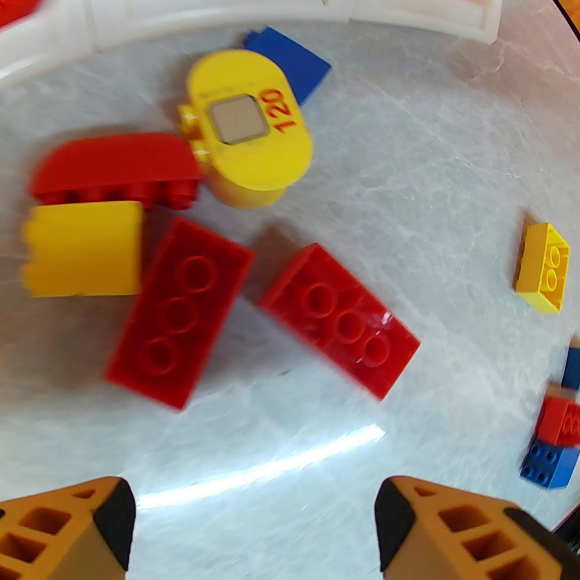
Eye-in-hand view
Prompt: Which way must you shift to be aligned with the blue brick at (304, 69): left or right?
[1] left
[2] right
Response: [2]

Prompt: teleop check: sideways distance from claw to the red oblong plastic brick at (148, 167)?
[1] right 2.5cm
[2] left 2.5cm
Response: [2]

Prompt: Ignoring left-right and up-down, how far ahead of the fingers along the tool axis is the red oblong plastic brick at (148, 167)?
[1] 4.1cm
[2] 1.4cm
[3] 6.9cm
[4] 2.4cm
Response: [3]

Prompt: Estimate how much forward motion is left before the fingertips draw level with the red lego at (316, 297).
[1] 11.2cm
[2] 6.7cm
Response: [2]

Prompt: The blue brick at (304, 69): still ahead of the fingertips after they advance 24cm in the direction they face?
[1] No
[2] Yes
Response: [1]

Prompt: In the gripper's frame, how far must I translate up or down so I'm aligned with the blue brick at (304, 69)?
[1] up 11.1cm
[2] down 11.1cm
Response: [1]

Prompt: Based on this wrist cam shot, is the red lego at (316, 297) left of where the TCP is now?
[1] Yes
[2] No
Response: [2]

